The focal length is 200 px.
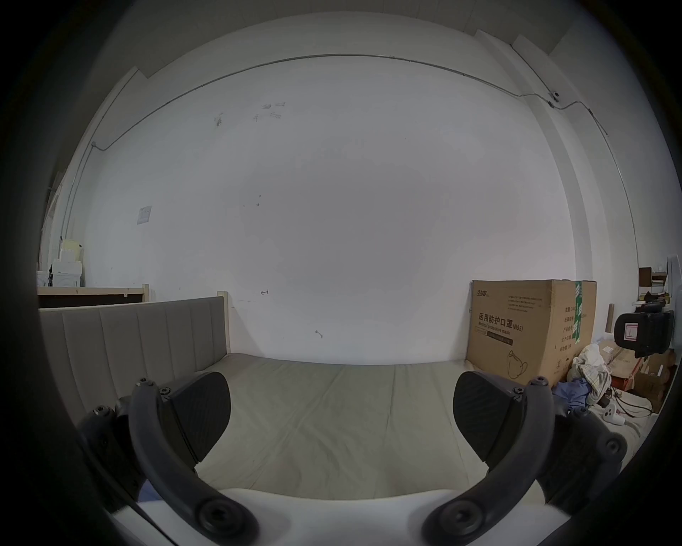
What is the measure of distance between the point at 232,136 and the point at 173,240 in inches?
36.65

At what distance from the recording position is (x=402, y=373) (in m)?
0.932

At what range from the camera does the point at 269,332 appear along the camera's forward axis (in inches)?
44.37

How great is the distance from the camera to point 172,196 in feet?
3.926

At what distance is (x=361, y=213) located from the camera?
1136mm

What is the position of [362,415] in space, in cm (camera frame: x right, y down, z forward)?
(7.3, 49.4, 58.9)

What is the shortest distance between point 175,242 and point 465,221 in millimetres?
2054

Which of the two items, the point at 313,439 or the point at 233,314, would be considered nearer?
the point at 313,439

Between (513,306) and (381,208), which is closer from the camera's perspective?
(513,306)

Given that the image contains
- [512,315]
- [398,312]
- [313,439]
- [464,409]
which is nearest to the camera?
[464,409]

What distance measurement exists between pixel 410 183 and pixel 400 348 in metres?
1.003

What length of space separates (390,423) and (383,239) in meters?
0.913

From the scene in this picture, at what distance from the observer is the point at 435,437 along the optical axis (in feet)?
1.417

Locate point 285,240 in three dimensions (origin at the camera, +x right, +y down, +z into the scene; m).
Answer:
(-0.333, -0.199, 1.148)

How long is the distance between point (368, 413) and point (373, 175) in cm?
123.3

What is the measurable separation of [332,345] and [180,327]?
806mm

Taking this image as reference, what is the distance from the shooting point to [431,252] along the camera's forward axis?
43.71 inches

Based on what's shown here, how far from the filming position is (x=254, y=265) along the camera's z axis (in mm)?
1149

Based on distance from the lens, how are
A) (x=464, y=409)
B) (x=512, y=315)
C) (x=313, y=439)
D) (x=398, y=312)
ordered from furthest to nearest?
(x=398, y=312)
(x=512, y=315)
(x=313, y=439)
(x=464, y=409)

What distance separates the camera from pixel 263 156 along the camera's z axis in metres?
1.179

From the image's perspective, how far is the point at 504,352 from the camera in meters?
0.706

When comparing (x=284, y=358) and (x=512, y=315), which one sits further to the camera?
(x=284, y=358)

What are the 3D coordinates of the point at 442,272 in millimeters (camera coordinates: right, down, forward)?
(598, -6, 1104)
